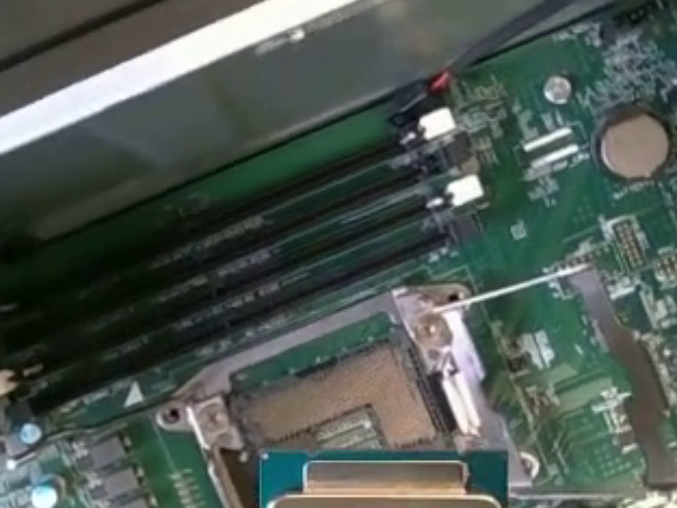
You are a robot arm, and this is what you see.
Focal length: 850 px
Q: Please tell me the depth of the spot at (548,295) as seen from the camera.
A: 10.4 inches
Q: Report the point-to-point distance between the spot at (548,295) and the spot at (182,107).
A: 5.4 inches
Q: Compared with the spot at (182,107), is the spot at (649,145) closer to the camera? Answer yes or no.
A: no
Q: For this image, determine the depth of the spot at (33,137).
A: 4.4 inches
